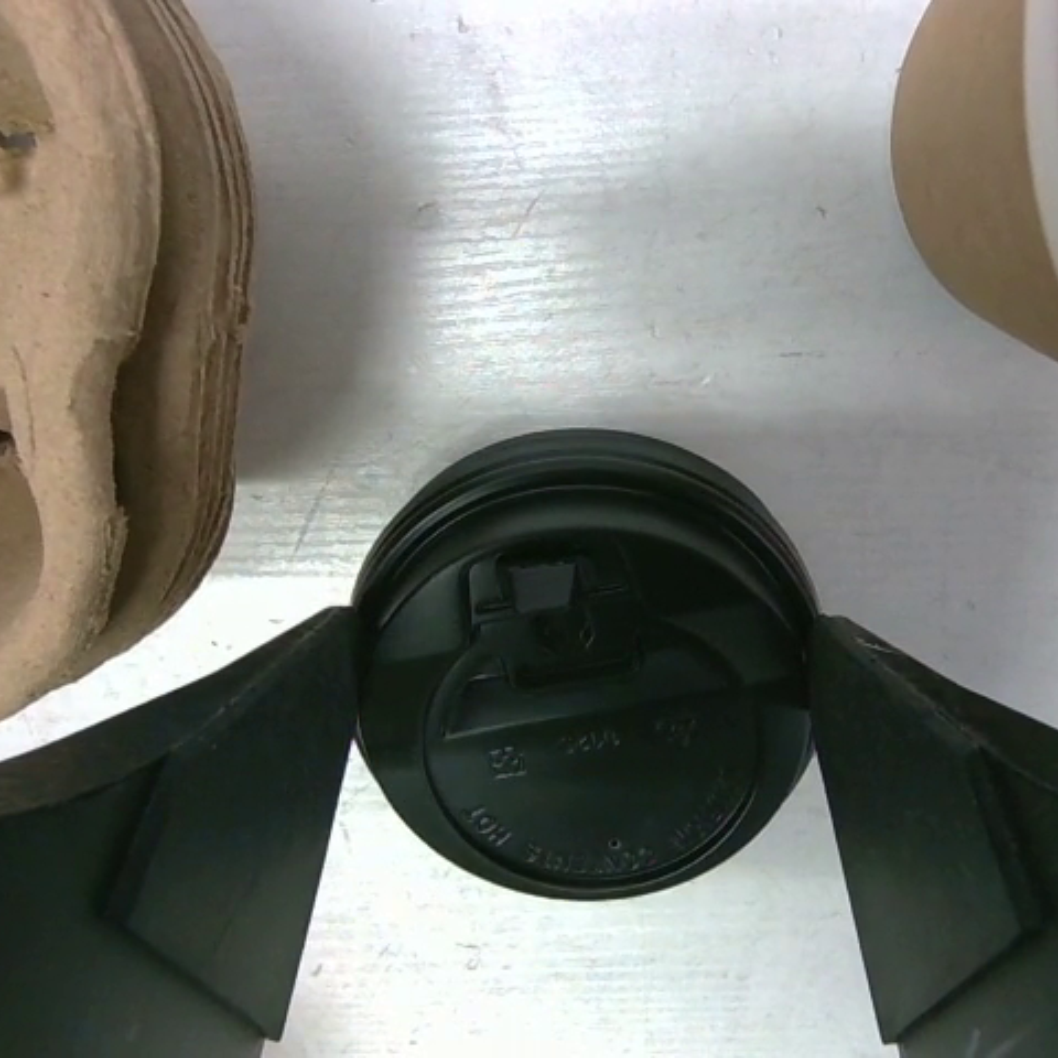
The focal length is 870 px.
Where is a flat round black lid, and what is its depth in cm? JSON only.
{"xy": [583, 750], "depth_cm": 14.7}
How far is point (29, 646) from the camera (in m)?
0.101
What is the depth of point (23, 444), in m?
0.097
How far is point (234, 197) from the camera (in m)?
0.103
